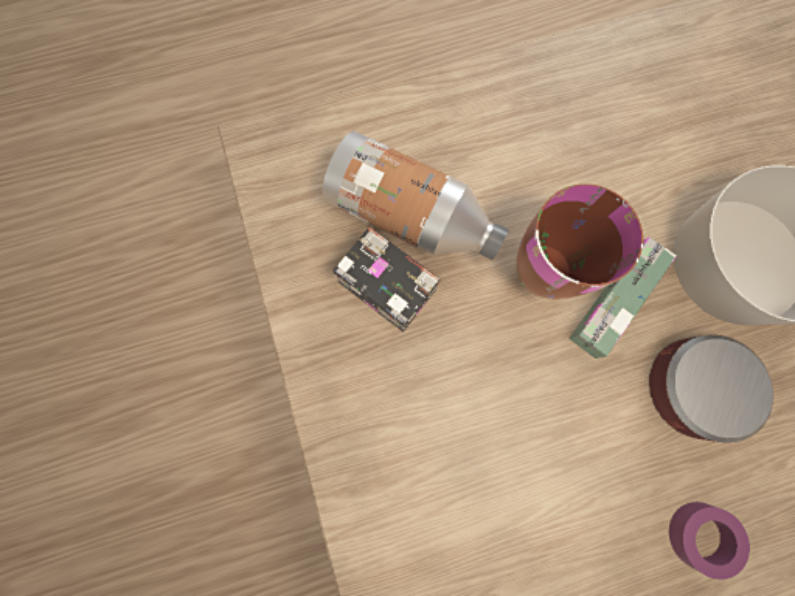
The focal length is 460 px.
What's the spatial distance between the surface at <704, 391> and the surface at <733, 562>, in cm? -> Approx. 13.0 cm
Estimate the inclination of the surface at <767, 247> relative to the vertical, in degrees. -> Approx. 90°
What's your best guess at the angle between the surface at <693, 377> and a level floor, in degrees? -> Approx. 0°
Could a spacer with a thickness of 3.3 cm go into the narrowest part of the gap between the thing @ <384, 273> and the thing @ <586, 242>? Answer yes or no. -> Yes
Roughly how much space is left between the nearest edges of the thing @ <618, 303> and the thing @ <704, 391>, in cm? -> Approx. 4.0 cm
